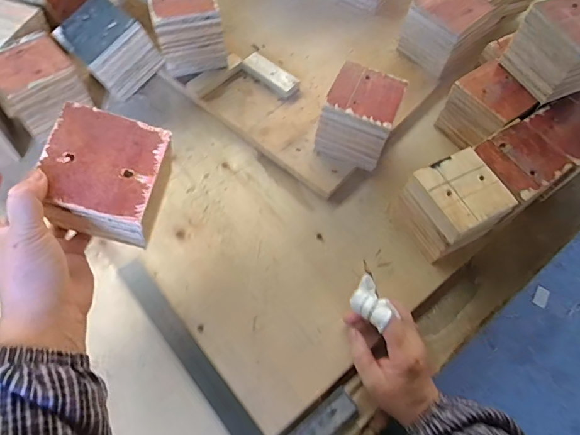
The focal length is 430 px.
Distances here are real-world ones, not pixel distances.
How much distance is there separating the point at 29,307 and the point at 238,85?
17.99 inches

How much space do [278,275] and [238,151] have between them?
20.0 cm

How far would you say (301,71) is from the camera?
69.5 centimetres

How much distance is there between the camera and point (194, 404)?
18.45 inches

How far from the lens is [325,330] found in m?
0.509

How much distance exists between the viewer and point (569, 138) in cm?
58.9

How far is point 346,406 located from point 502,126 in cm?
42.3

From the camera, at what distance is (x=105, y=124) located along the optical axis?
14.51 inches

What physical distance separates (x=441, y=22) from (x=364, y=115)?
0.853ft

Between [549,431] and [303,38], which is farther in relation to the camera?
[549,431]

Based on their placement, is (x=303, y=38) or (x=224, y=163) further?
(x=303, y=38)

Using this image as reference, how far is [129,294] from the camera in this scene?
1.687ft

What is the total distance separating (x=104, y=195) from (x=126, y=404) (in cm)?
24.5

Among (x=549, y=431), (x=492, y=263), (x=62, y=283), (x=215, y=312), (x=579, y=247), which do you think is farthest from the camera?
(x=579, y=247)

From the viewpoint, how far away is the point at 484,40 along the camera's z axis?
860 millimetres

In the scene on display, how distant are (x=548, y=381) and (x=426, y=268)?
0.982 m

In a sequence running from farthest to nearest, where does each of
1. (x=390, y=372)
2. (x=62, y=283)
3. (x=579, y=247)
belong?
(x=579, y=247), (x=390, y=372), (x=62, y=283)

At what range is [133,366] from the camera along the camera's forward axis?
478mm

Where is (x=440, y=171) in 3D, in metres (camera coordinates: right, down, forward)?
(0.183, -0.055, 0.519)

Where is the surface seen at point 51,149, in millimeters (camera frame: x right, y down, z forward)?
(-196, -56, 351)

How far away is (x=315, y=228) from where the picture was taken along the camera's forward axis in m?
0.574

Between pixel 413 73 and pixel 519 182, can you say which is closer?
pixel 519 182

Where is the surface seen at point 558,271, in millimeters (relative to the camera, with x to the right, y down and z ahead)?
(935, 189, 1484)
